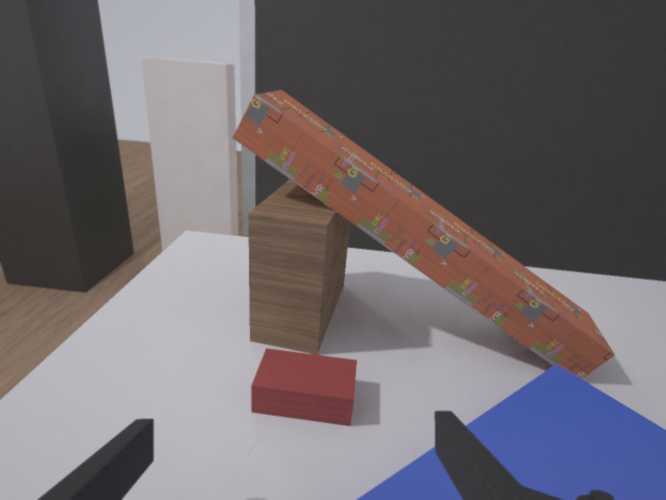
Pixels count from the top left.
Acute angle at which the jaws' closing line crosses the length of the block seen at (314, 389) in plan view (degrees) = 8
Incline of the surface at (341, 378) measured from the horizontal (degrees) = 0
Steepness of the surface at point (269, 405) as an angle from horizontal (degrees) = 90
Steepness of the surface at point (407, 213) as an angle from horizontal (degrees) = 90
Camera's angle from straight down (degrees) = 65
